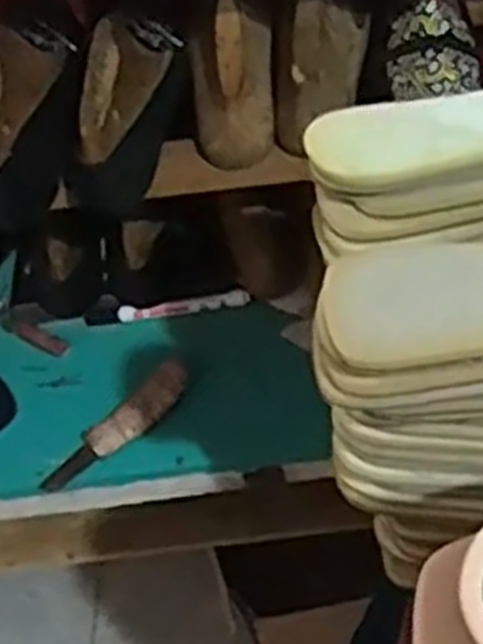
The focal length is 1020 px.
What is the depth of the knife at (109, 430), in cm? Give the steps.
Edges: (45, 492), (185, 363)
True span parallel to the image plane ≈ 15.5 cm
Span in pixels = sqrt((185 - 45)^2 + (492 - 363)^2) = 190 px
Distance from the camera = focal length * true span / span in pixels = 1020 * 15.5 / 190 = 83.2 cm
